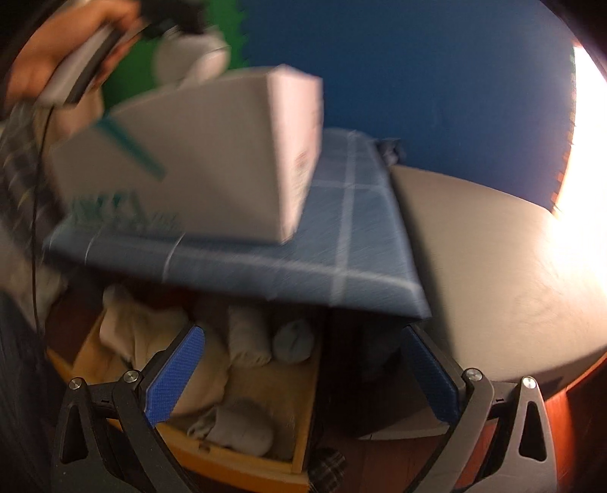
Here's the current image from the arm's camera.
At what distance from the camera does the blue checked cloth seen at <342, 243> appear in cm? Round it. Format: JSON
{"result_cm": 16}
Give me the range from the camera to the beige roll seen at <249, 338>. In cm, please. Round it. Format: JSON
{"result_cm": 30}
How far off is the open wooden drawer seen at <300, 429> from whoever took this picture in cm? Round it. Format: JSON
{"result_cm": 19}
which one is more distant the white box seen at <213, 163> or the spot at <420, 440>
Format: JSON
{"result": "spot at <420, 440>"}
Of the blue-grey roll seen at <294, 341> and the spot at <340, 350>, which has the smaller depth? Format: JSON
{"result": "blue-grey roll seen at <294, 341>"}
